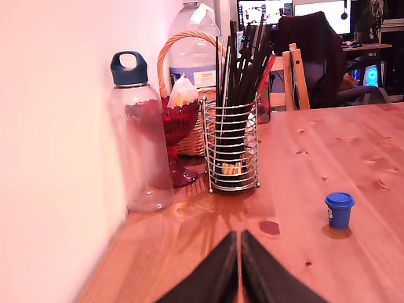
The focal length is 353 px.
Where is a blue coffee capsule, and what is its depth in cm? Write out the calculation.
Location: (339, 209)
Edges: (339, 191), (339, 229)
Size in the image = 229 - 191 = 38 px
True size: about 5.5 cm
Depth = focal length * true size / size in the image = 353 * 5.5 / 38 = 51.1 cm
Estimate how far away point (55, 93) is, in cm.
41.0
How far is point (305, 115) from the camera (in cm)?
120.6
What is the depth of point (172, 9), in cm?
99.7
